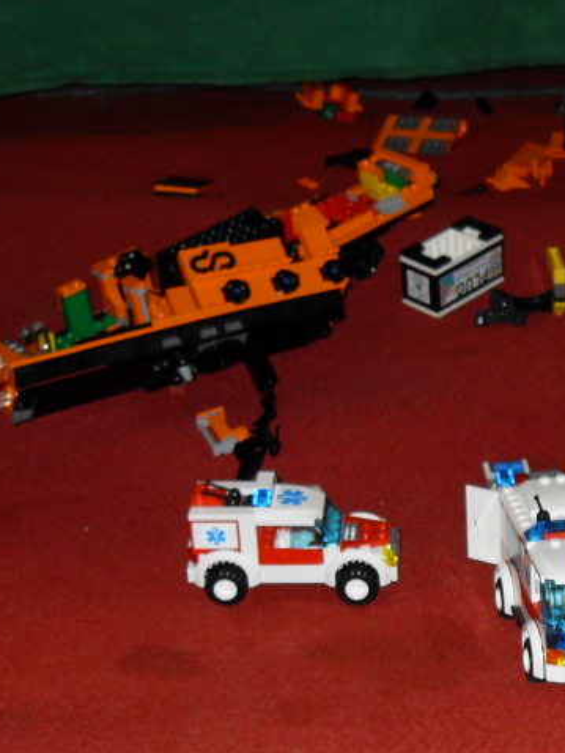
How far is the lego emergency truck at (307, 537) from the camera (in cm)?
84.3
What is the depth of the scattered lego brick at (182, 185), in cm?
132.8
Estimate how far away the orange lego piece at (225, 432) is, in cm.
98.0
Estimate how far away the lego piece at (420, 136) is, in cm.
140.9
